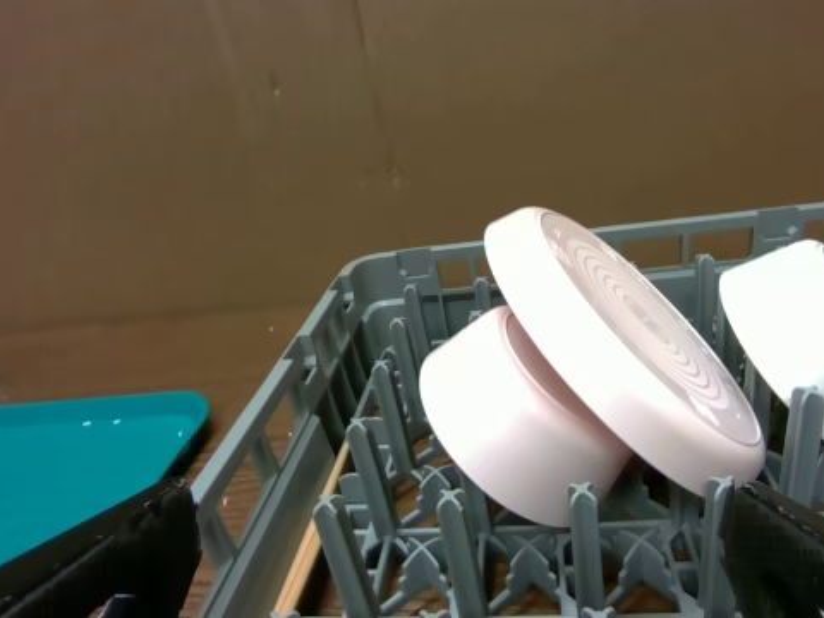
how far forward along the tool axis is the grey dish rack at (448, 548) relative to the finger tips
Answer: Estimated 9.4 cm.
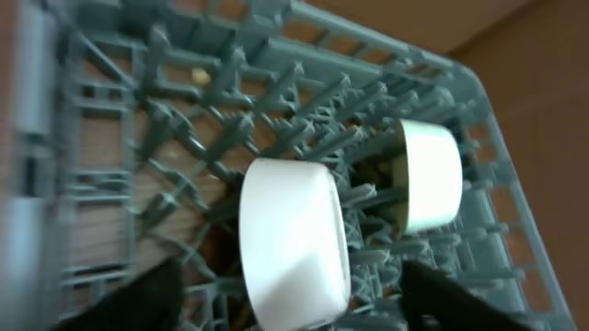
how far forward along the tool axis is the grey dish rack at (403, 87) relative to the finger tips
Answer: Estimated 34.2 cm.
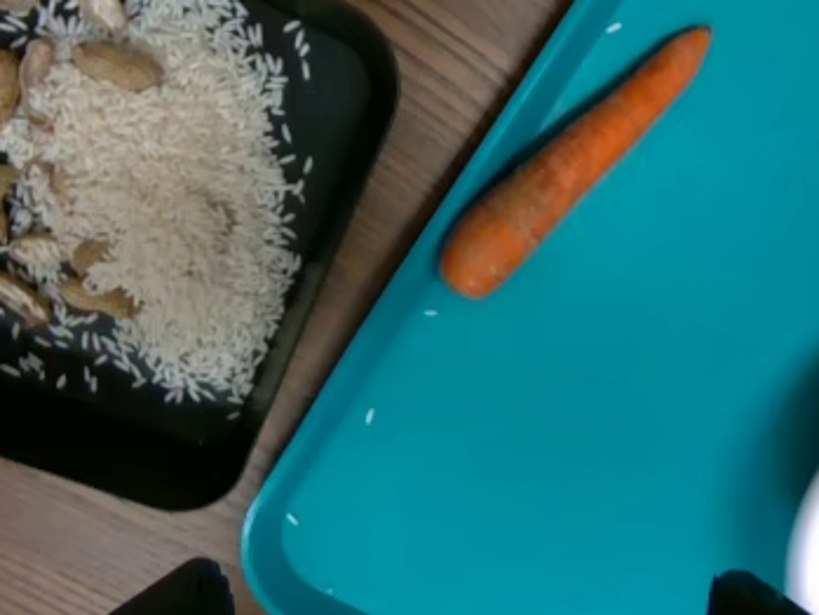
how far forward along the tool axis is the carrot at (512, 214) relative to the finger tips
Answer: Estimated 18.8 cm.
